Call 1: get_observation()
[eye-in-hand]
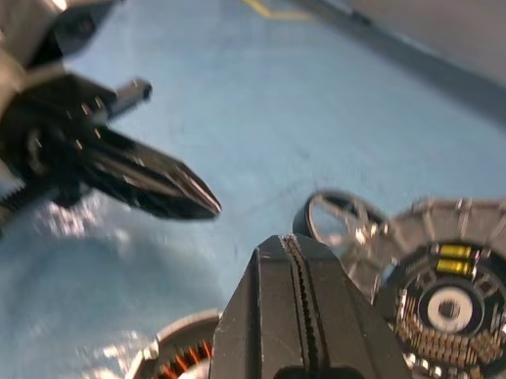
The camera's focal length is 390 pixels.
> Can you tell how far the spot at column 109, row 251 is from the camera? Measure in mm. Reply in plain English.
Depth: 234 millimetres.
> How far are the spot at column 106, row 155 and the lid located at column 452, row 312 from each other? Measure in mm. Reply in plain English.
Around 164 millimetres.
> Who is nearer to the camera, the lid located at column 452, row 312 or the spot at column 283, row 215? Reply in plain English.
The lid located at column 452, row 312 sits closer.
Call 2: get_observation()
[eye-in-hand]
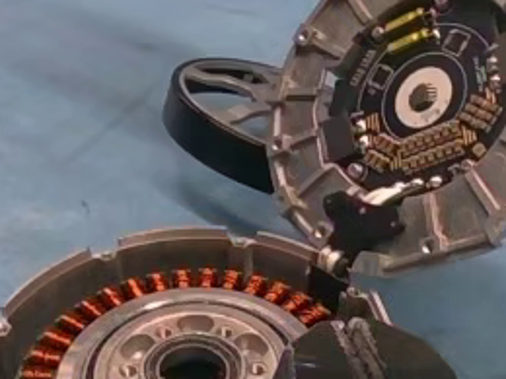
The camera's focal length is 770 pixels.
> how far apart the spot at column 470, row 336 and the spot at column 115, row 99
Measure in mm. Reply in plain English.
188 millimetres or so.
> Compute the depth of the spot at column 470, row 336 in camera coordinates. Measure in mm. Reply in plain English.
That's 223 millimetres.
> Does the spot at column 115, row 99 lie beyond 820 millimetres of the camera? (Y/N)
N
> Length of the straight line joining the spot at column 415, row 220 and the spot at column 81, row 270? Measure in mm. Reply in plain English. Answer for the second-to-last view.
It's about 180 millimetres.
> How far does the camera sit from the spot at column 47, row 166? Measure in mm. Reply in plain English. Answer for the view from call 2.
That's 294 millimetres.
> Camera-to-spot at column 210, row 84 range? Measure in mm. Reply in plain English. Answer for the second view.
I'd say 283 millimetres.
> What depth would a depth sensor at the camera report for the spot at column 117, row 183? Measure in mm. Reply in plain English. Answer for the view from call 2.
Around 284 millimetres.
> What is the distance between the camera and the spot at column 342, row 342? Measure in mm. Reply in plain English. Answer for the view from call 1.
64 millimetres from the camera.
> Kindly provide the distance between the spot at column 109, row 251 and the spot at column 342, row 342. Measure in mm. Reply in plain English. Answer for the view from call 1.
Somewhere around 199 millimetres.
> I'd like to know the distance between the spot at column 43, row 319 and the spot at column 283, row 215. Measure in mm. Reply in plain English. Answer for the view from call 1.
It's about 166 millimetres.
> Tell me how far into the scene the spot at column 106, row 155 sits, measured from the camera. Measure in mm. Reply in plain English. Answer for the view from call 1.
Estimated at 184 millimetres.
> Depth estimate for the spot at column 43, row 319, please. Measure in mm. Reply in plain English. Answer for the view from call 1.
Around 192 millimetres.
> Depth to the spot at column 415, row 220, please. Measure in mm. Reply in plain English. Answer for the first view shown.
It's about 171 millimetres away.
